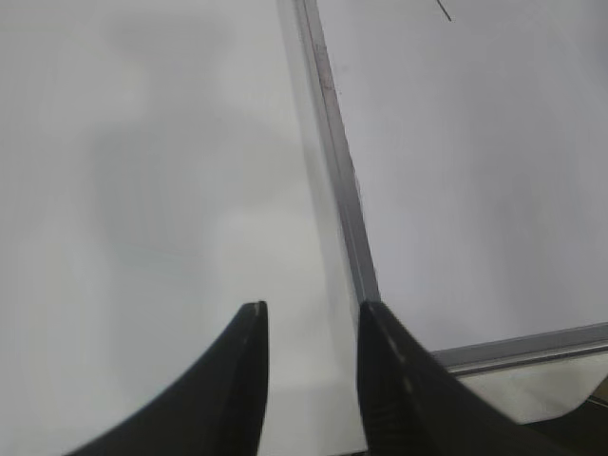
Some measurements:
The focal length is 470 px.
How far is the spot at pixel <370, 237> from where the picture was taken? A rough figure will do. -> 0.34 m or so.
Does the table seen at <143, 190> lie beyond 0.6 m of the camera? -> Nope.
